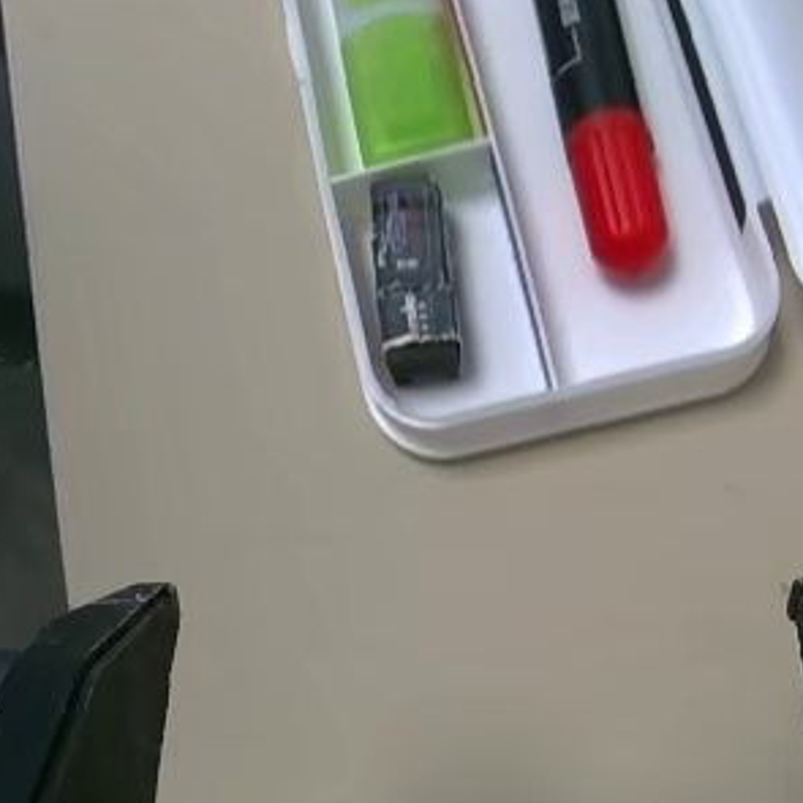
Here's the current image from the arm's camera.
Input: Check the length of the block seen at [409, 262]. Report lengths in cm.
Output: About 4.6 centimetres.
